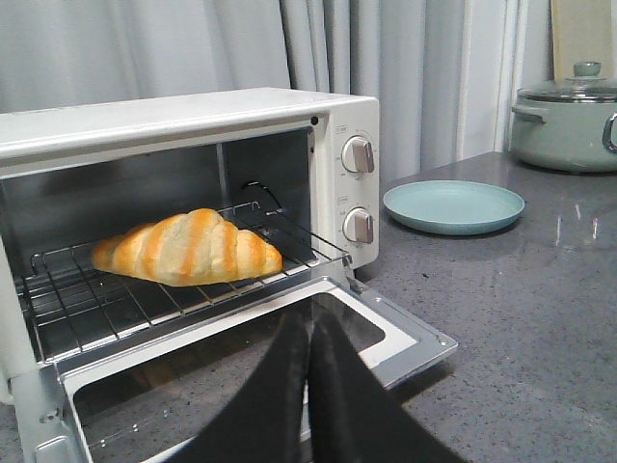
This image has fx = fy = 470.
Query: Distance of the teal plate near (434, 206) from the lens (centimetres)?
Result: 72.8 cm
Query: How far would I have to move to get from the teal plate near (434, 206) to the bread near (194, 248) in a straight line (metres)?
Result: 0.455 m
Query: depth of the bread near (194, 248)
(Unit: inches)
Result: 14.6 in
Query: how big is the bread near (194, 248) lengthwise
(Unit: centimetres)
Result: 14.8 cm
